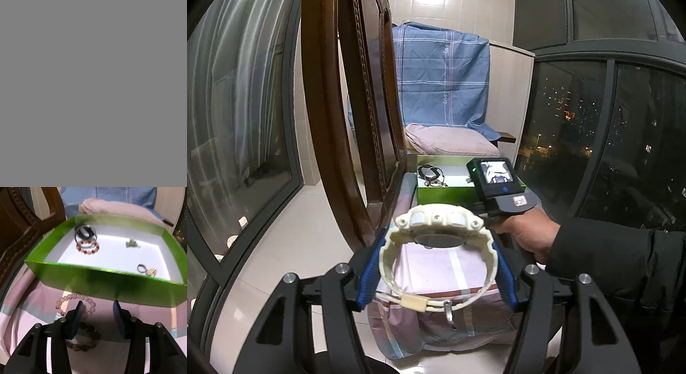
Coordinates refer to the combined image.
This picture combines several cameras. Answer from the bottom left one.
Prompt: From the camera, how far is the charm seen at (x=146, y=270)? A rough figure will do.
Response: 16 cm

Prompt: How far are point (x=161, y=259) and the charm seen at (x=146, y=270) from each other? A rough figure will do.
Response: 7 cm

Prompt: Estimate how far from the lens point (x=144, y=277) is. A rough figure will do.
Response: 7 cm

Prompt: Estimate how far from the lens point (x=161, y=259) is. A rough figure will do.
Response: 17 cm

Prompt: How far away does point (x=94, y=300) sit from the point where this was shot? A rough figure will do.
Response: 14 cm

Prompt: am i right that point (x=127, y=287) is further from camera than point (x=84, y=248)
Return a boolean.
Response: False

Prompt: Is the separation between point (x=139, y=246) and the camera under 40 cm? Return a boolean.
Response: True

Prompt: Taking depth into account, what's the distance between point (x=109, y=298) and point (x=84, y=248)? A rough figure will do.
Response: 15 cm

